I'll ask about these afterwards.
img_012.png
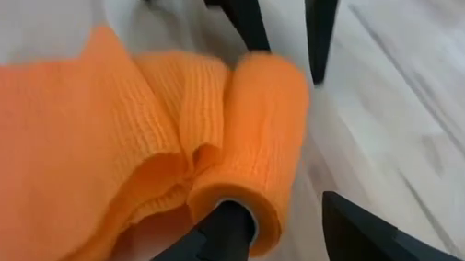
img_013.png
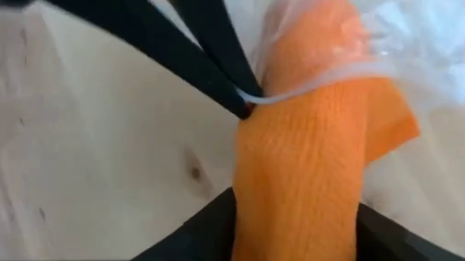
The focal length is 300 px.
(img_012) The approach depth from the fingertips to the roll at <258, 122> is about 0.9 centimetres.
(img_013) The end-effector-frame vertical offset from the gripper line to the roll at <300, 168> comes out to 2.5 centimetres up.
